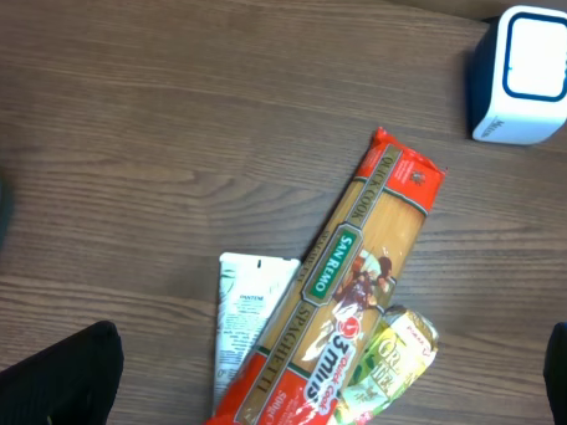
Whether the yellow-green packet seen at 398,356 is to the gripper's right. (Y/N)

Y

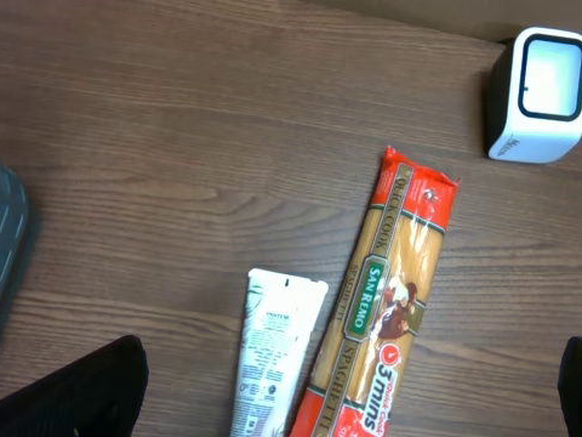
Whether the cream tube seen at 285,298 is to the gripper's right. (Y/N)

N

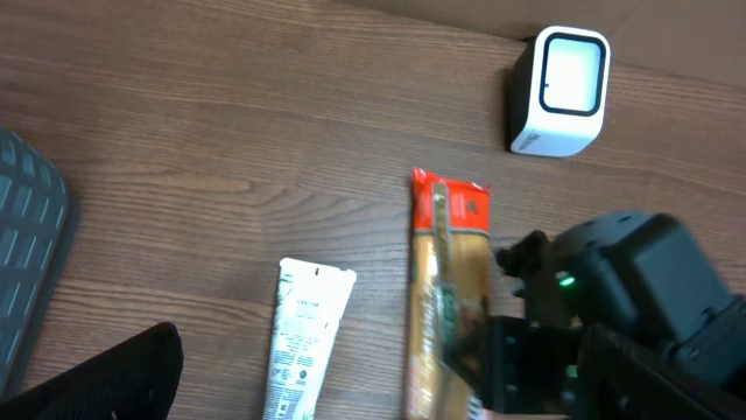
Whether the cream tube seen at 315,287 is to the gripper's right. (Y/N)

N

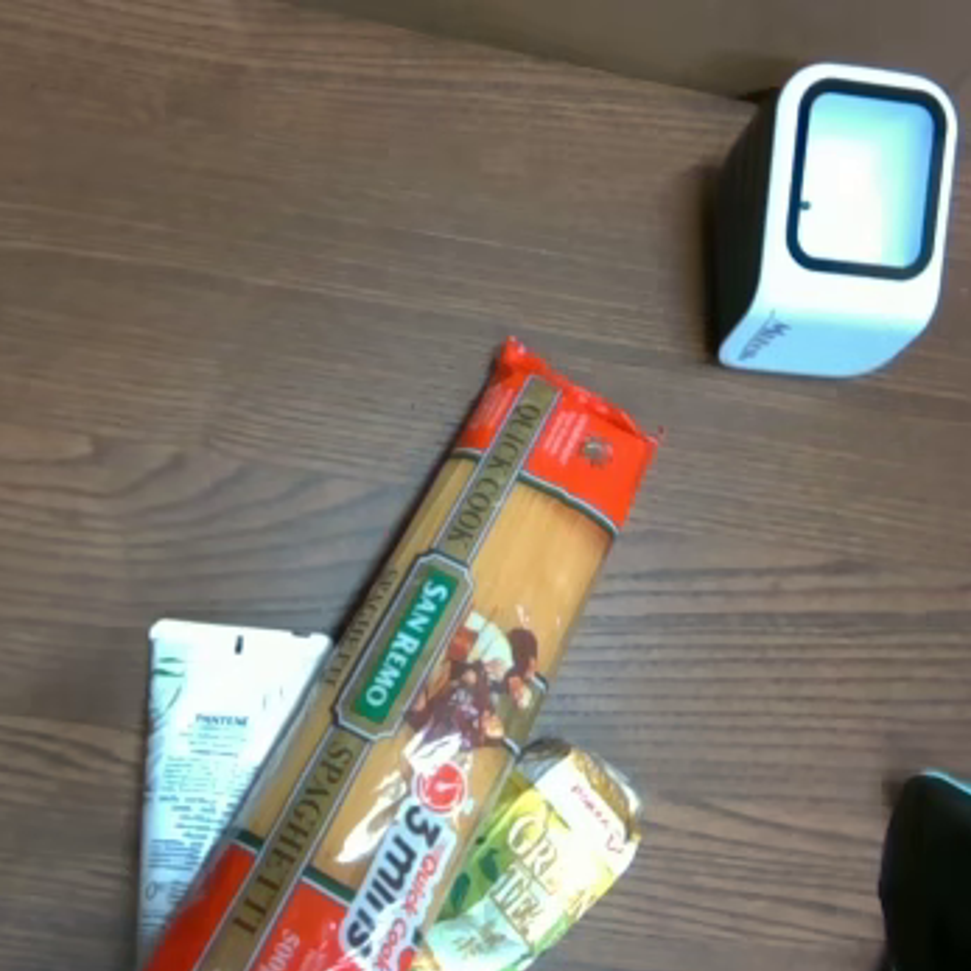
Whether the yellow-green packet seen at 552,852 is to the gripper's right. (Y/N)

Y

